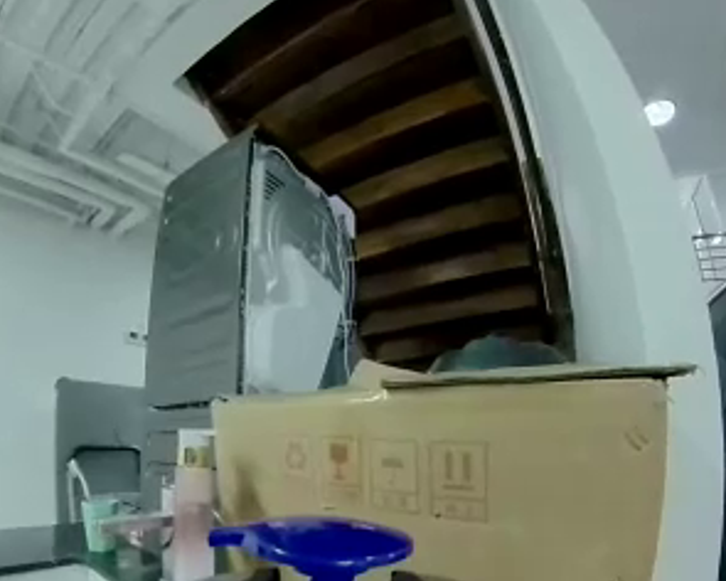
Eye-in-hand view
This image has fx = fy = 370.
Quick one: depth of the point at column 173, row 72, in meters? 1.57 m.
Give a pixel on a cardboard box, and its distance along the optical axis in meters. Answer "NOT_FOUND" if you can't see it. column 451, row 486, 0.28 m
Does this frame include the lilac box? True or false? False.
